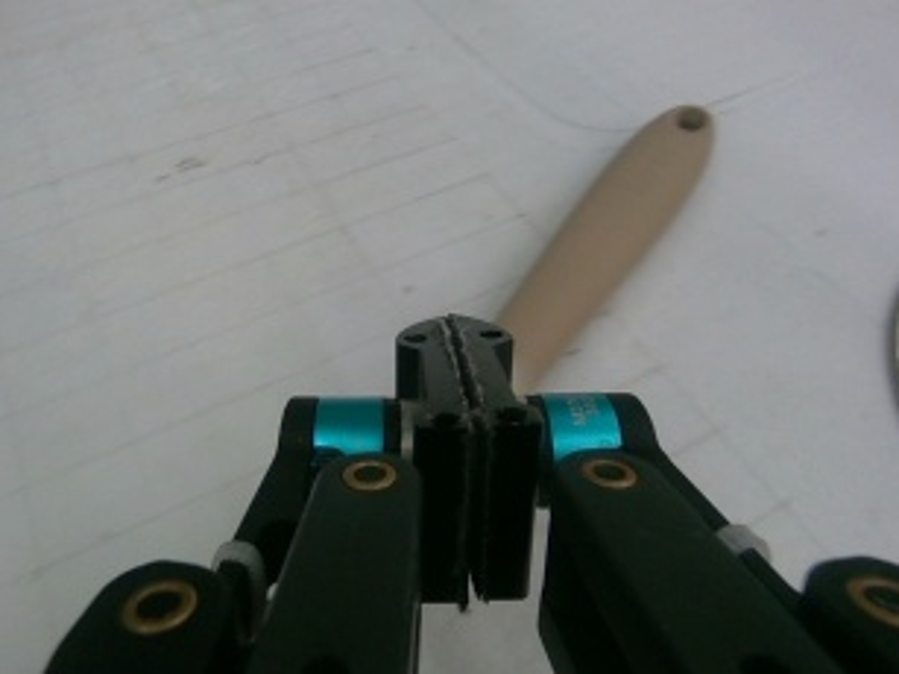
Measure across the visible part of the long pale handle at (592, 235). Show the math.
Real span ≈ 2.2 cm
Endpoints: (568, 216), (630, 265)
Span in pixels = √((630 − 568)² + (265 − 216)²) = 79 px
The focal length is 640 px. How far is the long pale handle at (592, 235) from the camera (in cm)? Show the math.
Distance = focal length × real span / span in pixels = 640 × 2.2 / 79 = 17.8 cm
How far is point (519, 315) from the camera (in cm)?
15.8
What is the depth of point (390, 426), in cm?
7.8
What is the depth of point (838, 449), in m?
0.141
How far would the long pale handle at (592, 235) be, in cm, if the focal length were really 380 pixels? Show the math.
Distance = focal length × real span / span in pixels = 380 × 2.2 / 79 = 10.6 cm
